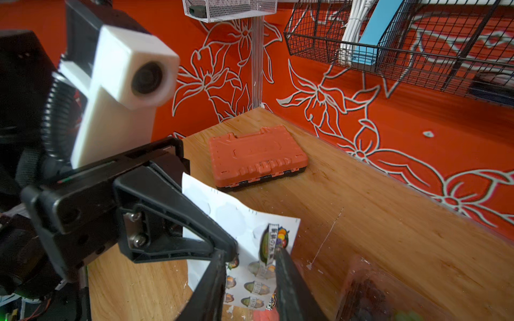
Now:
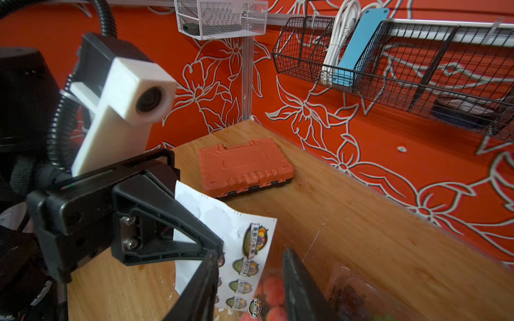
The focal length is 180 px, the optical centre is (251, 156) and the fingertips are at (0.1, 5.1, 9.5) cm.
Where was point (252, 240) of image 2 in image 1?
[271, 243]
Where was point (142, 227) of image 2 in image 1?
[149, 223]
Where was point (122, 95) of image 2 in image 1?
[114, 72]
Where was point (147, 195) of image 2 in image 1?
[151, 189]
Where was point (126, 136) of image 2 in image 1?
[126, 123]
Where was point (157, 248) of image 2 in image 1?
[166, 246]
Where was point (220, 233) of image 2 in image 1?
[233, 232]
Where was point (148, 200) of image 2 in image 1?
[153, 195]
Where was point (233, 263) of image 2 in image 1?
[248, 265]
